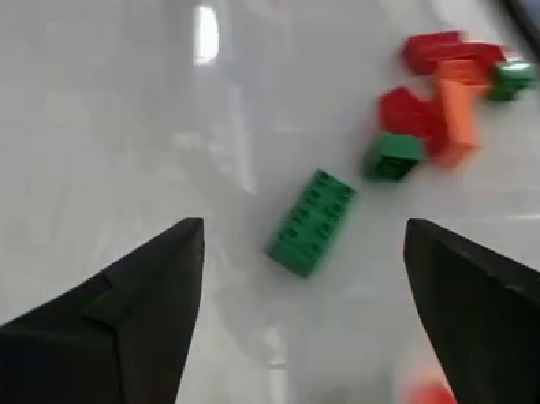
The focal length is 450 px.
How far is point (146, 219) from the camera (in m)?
0.27
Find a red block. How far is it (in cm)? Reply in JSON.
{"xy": [419, 47], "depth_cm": 39.4}
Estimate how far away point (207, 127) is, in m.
0.32
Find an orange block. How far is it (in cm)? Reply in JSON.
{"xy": [454, 96], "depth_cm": 34.6}
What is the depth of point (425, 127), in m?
0.34
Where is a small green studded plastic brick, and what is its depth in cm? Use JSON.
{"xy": [309, 228], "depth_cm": 26.7}
